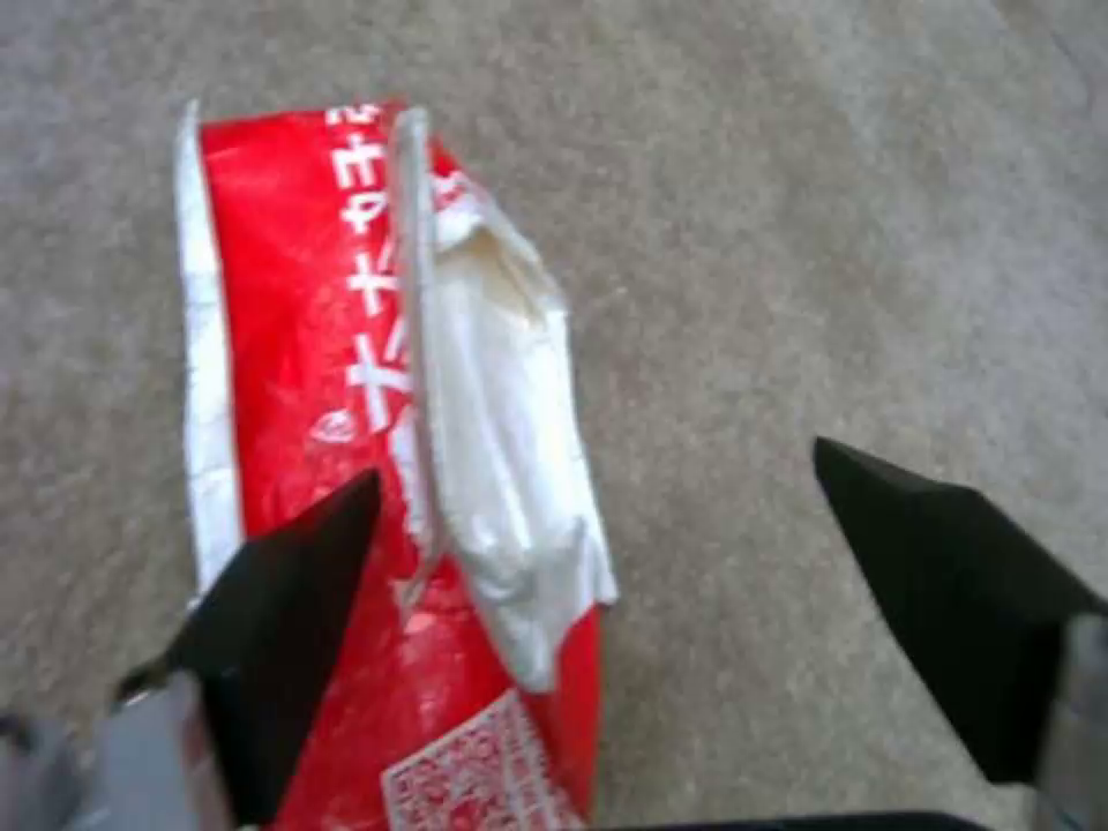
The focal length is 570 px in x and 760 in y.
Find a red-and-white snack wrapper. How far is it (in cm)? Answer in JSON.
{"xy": [375, 321], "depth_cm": 14.4}
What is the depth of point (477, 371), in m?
0.14
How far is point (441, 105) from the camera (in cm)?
19.2
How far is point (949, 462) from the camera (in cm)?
20.0
